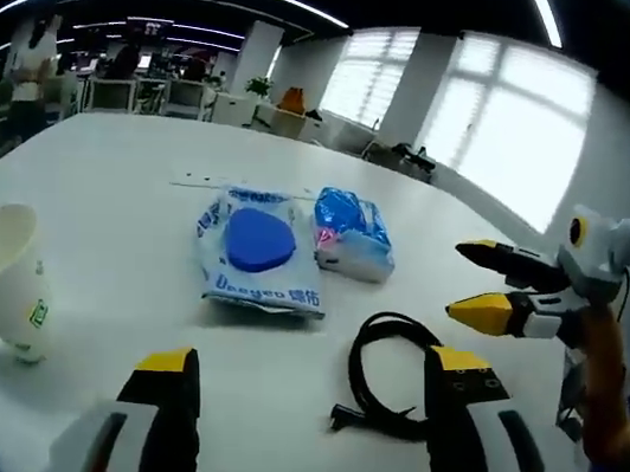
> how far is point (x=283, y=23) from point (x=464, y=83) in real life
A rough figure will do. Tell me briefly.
About 412 cm apart.
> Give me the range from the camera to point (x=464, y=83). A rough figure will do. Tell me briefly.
Its depth is about 196 cm.
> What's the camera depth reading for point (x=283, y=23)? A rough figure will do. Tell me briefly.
I'd estimate 384 cm.
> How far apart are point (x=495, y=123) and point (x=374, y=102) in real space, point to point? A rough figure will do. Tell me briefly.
roughly 179 cm
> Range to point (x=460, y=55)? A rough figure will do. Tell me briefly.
Around 196 cm.
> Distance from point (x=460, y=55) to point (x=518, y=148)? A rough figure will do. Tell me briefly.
It comes to 139 cm.
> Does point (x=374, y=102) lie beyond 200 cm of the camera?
yes
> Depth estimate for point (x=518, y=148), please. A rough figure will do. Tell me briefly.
About 155 cm from the camera.
